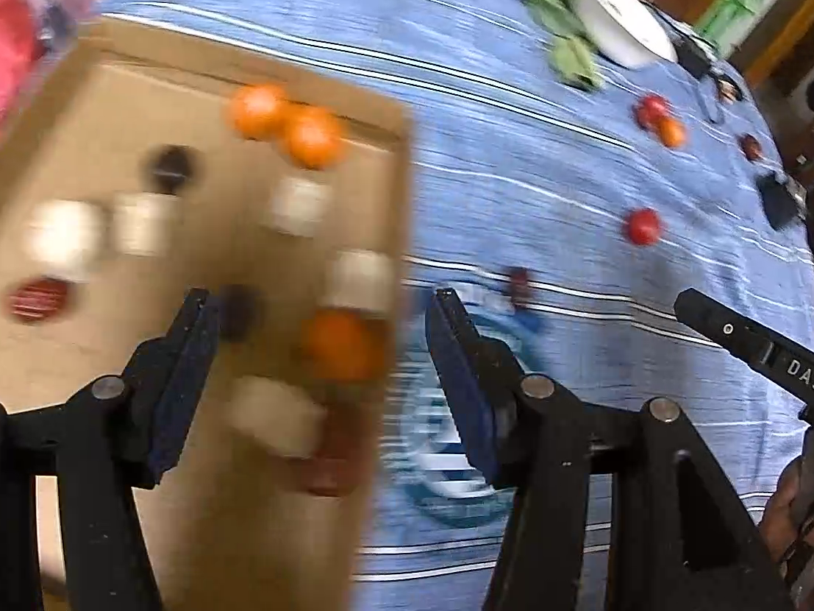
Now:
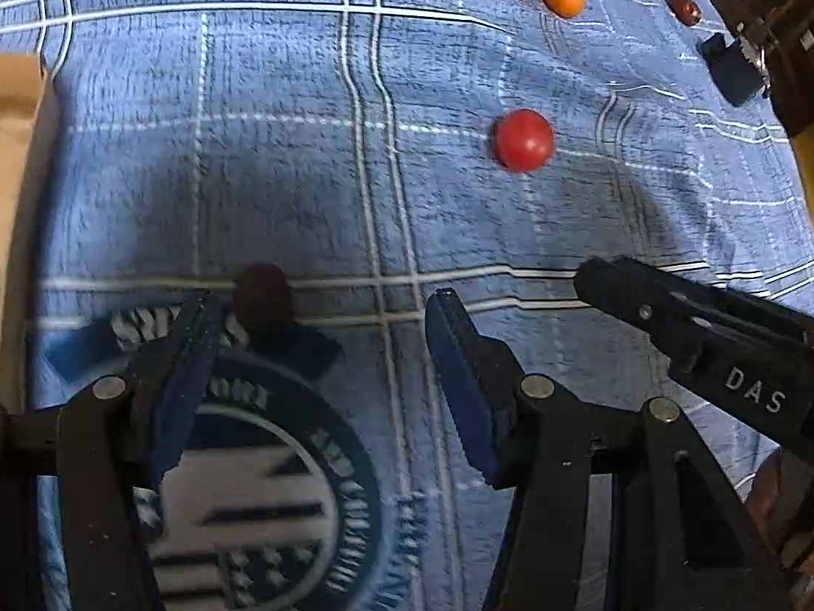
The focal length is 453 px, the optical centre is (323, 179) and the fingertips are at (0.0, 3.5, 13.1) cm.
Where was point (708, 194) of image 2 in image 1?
[745, 286]
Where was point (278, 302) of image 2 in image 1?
[531, 290]
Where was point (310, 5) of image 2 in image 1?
[535, 114]
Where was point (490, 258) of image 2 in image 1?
[622, 292]
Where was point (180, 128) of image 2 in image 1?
[468, 177]
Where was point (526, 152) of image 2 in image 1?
[644, 235]
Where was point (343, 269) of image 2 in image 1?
[554, 281]
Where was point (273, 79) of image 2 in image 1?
[517, 159]
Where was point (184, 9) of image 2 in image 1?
[465, 96]
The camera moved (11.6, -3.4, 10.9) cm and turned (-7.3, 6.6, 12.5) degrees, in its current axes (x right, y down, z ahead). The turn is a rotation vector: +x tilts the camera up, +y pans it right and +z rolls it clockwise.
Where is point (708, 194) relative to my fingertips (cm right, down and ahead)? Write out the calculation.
Same point in image 1: (745, 286)
Lens distortion: large, but it has little effect on this depth
With the camera's turn undone = (745, 286) rotated by (7.3, -6.6, -12.5) degrees = (659, 141)
Parallax in y = 141 - 194 = -53 px
Pixels from centre = 141 - 179 = -38 px
Depth = (focal length * move down - pixels from centre * move ahead) / parallax = (453 * (-3.4) - (-38) * 10.9) / (-53) = (-1540.2 - (-414.2)) / (-53) = -1126 / (-53) = 21.2 cm
Right of the camera: about 24.7 cm
Down from the camera: about 1.0 cm
From the fingertips = (right, down, depth) - fingertips = (24.7, 1.0, 21.2) - (0.0, 3.5, 13.1) = (24.7, -2.5, 8.1) cm
Between the fingers? no
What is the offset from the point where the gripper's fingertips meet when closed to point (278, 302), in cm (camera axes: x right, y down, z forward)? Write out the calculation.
Same point in image 1: (531, 290)
Lens distortion: too large to triangulate
Depth: about 14.9 cm
Right of the camera = (x - centre x) * depth / focal length = (278 - 323) * 14.9 / 453 = -1.5 cm
Down from the camera = (y - centre y) * depth / focal length = (302 - 179) * 14.9 / 453 = 4.0 cm
From the fingertips = (right, down, depth) - fingertips = (-1.5, 4.0, 14.9) - (0.0, 3.5, 13.1) = (-1.5, 0.5, 1.8) cm
Between the fingers? no
